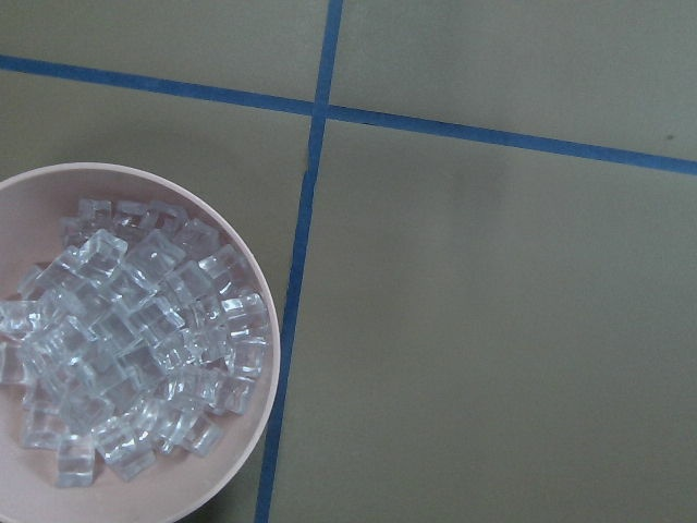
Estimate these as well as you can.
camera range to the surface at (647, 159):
0.375 m
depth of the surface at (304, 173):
0.365 m
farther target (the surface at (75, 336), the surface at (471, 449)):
the surface at (471, 449)
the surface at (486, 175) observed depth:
0.371 m
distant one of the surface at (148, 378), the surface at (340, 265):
the surface at (340, 265)
